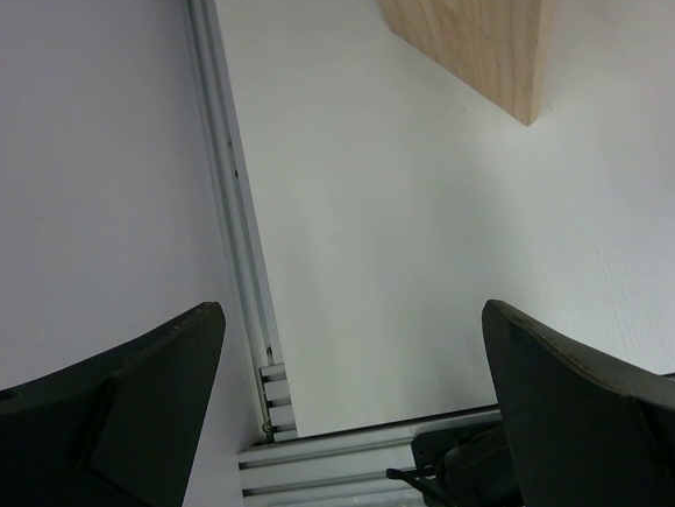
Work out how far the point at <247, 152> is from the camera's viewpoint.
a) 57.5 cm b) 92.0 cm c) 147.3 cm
a)
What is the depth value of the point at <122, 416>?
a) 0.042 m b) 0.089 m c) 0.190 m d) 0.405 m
b)
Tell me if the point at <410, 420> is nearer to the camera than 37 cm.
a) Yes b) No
b)
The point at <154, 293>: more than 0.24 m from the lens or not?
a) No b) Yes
b)
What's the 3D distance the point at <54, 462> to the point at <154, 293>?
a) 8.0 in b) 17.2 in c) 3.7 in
b)
